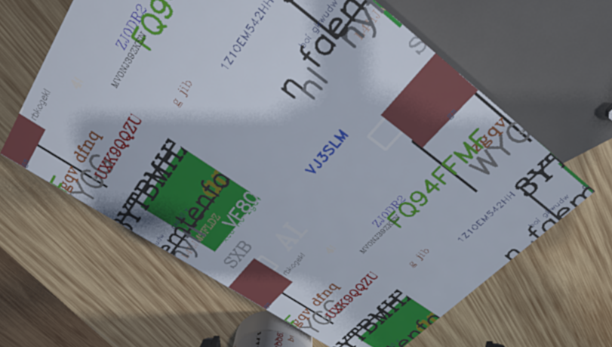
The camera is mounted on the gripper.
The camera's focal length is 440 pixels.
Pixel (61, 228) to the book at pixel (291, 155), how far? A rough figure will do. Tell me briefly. Straight-line distance, pixel (61, 228) to the book at pixel (291, 155): 13 cm.
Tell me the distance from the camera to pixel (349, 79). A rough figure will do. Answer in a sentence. The distance from the camera to pixel (349, 79) is 16 cm.
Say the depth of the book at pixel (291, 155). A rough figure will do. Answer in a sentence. From the lens, the book at pixel (291, 155) is about 17 cm away.
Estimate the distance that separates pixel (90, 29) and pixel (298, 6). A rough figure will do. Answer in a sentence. A straight line from pixel (90, 29) to pixel (298, 6) would be 7 cm long.
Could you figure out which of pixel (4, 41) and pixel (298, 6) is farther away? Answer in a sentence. In this photo, of pixel (4, 41) and pixel (298, 6), the more distant one is pixel (4, 41).
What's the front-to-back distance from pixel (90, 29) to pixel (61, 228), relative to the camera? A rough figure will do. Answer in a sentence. Taking pixel (90, 29) as the reference, pixel (61, 228) is farther away by 7 cm.
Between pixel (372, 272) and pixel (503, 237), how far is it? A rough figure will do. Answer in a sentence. Pixel (372, 272) lies at a distance from pixel (503, 237) of about 6 cm.
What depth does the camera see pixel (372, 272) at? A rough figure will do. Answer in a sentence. Seen from the camera, pixel (372, 272) lies at a depth of 20 cm.
